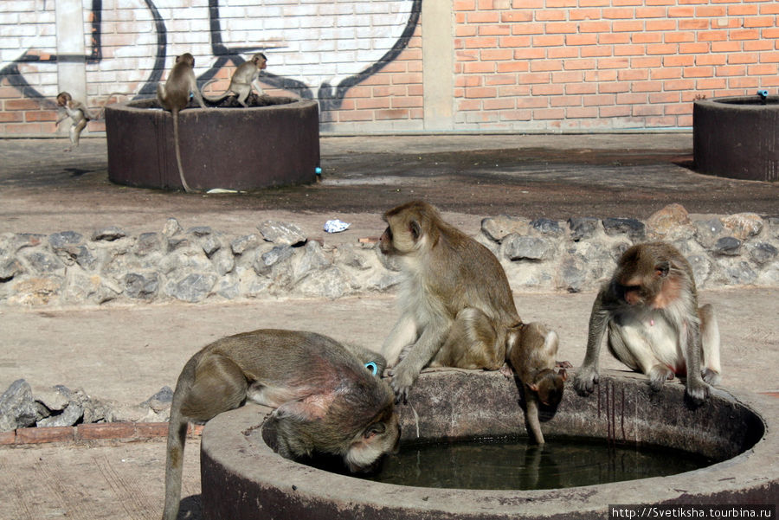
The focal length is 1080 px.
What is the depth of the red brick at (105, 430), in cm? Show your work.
Edge pixels: (75, 432), (135, 429)
True size ≈ 31.1 cm
Apparent size = sqrt((135 - 75)^2 + (432 - 429)^2) = 60 px
Depth = focal length * true size / apparent size = 1080 * 31.1 / 60 = 559.8 cm
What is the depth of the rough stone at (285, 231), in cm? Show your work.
Edge pixels: (258, 230), (307, 235)
True size ≈ 39.5 cm
Apparent size = sqrt((307 - 258)^2 + (235 - 230)^2) = 49 px
Depth = focal length * true size / apparent size = 1080 * 39.5 / 49 = 870.6 cm
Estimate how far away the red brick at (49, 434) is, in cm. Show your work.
Edge pixels: (15, 436), (75, 433)
True size ≈ 31.1 cm
Apparent size = sqrt((75 - 15)^2 + (436 - 433)^2) = 60 px
Depth = focal length * true size / apparent size = 1080 * 31.1 / 60 = 559.8 cm
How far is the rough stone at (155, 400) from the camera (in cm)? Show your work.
Edge pixels: (143, 407), (170, 387)
True size ≈ 18.2 cm
Apparent size = sqrt((170 - 143)^2 + (407 - 387)^2) = 34 px
Depth = focal length * true size / apparent size = 1080 * 18.2 / 34 = 578.1 cm
